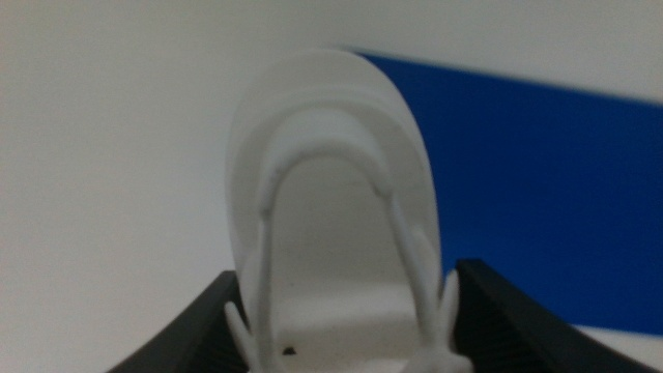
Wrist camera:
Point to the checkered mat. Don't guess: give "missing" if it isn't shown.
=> missing
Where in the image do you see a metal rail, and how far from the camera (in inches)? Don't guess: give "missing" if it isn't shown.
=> missing
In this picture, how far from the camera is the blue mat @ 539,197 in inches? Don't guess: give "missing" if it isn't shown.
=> 7.4 inches
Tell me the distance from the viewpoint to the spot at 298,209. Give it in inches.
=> 4.9 inches
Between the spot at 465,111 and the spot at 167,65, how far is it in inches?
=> 4.6 inches
